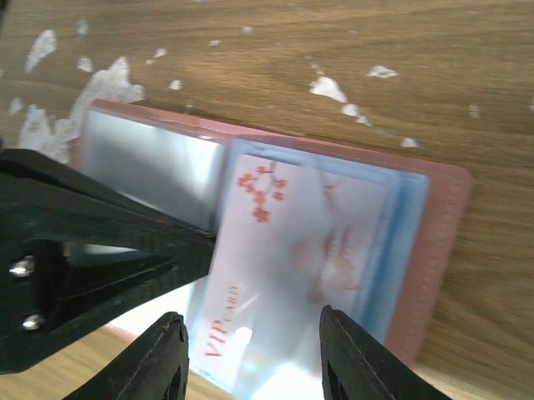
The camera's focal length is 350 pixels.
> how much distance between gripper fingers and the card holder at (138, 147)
0.09 metres.
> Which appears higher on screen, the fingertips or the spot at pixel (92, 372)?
The fingertips.
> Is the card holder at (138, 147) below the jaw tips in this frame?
No.
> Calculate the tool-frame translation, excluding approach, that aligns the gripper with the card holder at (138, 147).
0.05 metres left / 0.03 metres up.
